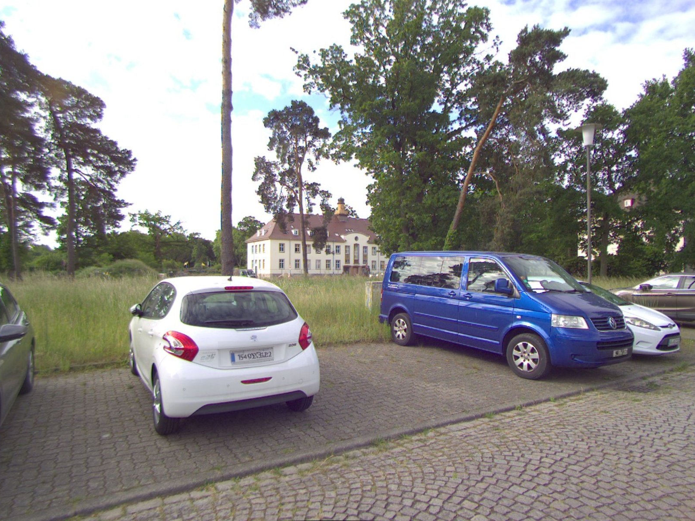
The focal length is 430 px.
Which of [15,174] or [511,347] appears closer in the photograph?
[511,347]

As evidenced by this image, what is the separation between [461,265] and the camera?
7.82 metres

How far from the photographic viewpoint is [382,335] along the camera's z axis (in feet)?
31.5

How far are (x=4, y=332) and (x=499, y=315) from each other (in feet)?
21.1

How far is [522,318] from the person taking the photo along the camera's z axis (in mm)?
6665

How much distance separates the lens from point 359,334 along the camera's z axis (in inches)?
374

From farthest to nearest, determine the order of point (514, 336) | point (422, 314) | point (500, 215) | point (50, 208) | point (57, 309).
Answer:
point (50, 208) > point (500, 215) > point (57, 309) > point (422, 314) > point (514, 336)

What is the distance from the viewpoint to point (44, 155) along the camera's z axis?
37215mm

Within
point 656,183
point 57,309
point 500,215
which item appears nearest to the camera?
point 57,309

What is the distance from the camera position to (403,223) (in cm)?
3951

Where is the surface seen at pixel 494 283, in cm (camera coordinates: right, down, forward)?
(234, 35, 689)

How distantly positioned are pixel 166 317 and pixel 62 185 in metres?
41.4

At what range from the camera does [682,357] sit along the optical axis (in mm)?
8189

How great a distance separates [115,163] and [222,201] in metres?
29.3

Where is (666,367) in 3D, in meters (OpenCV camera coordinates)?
(5.51, 1.79, 7.55)

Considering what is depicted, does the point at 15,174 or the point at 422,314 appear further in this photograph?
the point at 15,174

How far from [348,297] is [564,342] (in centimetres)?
568

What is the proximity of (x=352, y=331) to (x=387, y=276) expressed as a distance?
142cm

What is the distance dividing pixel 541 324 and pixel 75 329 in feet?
28.2

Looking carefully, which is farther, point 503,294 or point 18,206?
point 18,206

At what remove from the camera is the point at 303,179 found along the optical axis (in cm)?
5260

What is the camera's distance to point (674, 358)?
8.17 m

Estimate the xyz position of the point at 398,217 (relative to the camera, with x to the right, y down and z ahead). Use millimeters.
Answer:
(4633, -3704, 38933)
